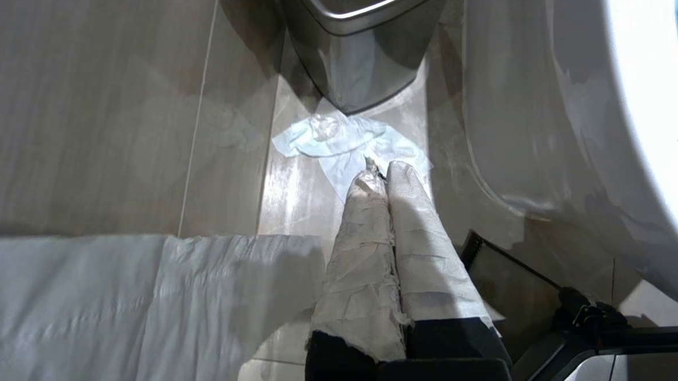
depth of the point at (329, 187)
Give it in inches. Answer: Its depth is about 26.5 in.
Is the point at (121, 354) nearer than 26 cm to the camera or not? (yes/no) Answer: yes
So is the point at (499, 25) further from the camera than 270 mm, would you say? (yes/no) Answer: yes
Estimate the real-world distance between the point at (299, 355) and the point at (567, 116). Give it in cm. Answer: I'd say 54.8 cm.
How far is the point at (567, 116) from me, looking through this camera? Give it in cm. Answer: 32.4 cm, roughly.
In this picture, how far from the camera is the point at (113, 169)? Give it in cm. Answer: Depth: 28.6 cm.
